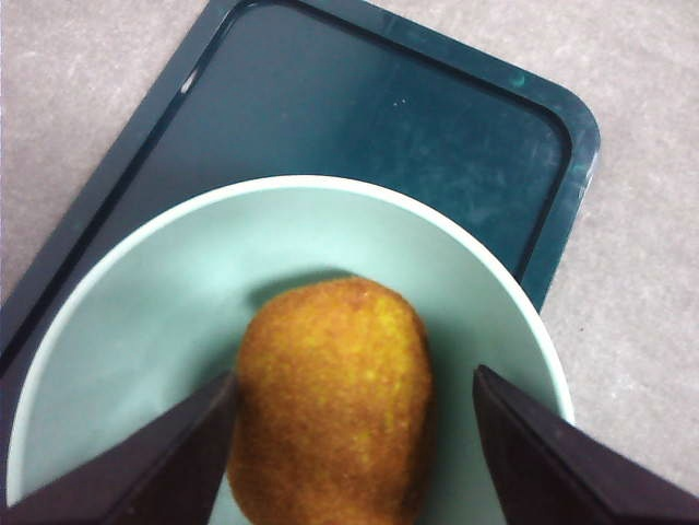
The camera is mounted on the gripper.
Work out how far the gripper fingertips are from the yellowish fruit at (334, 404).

About 1.0 cm.

